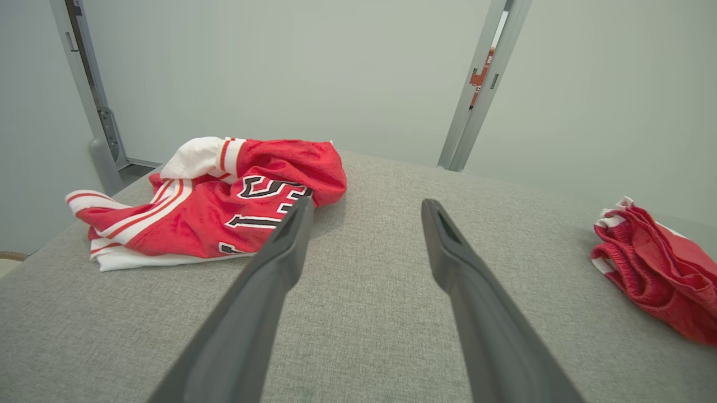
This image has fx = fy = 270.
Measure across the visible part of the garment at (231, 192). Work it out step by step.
True size ~ 21.9 cm
Edges: (91, 253), (333, 148)
Apparent size = sqrt((333 - 91)**2 + (253 - 148)**2) = 264 px
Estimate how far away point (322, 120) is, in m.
0.730
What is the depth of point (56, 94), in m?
0.487
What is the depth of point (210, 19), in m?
0.628
